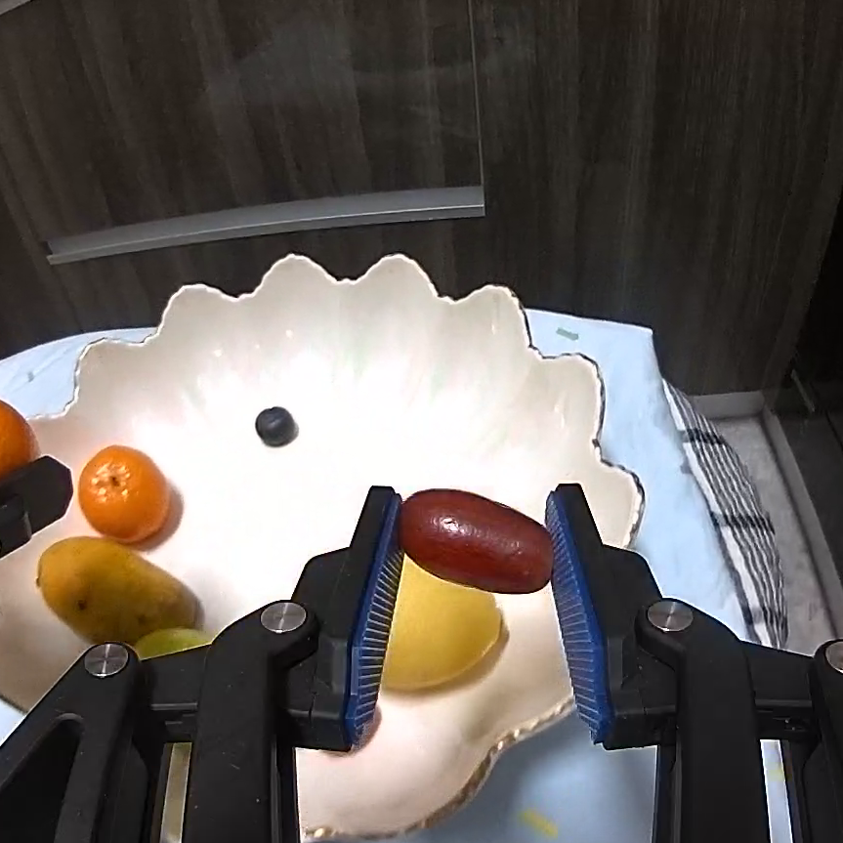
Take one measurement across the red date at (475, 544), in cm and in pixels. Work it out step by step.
Real size ~ 1.8 cm
Endpoints: (465, 587), (486, 498)
Size in pixels = sqrt((486 - 465)**2 + (587 - 498)**2) = 91 px
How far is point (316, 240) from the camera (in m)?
0.654
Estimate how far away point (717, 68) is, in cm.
52.1
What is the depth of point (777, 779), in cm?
14.0
